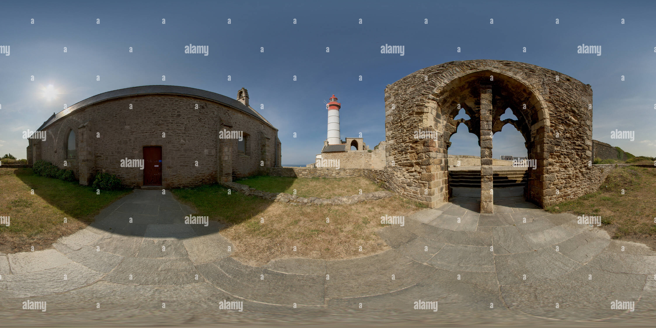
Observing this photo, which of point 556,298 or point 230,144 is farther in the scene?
point 230,144

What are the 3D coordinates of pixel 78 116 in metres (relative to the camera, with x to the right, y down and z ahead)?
(-15.65, -2.99, 11.95)

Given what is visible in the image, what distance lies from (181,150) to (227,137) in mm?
2425

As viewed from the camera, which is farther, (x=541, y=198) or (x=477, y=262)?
(x=541, y=198)

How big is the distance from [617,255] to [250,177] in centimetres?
1547

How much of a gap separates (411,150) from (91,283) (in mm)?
9415

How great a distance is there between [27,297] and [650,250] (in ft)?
39.3

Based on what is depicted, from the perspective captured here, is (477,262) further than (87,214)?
No

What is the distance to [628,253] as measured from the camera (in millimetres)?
4105

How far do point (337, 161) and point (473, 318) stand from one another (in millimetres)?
22241

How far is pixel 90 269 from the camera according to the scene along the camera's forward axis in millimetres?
4062

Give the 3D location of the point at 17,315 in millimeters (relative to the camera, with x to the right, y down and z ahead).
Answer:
(-4520, 2201, 2777)

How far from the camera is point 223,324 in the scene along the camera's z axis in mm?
2650

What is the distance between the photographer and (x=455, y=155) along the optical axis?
22.7 meters

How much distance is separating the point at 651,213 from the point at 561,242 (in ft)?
10.9

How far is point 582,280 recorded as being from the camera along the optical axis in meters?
3.50

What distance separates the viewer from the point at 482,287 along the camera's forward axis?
3.42 metres

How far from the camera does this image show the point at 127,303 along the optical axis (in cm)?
313

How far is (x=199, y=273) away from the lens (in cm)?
386

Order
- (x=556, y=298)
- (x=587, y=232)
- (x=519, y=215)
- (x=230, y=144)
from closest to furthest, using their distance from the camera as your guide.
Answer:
(x=556, y=298)
(x=587, y=232)
(x=519, y=215)
(x=230, y=144)

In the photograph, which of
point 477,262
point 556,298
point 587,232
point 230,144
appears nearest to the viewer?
point 556,298

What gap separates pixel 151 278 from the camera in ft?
12.2

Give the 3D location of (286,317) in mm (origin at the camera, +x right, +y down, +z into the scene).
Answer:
(-609, 2262, 2807)
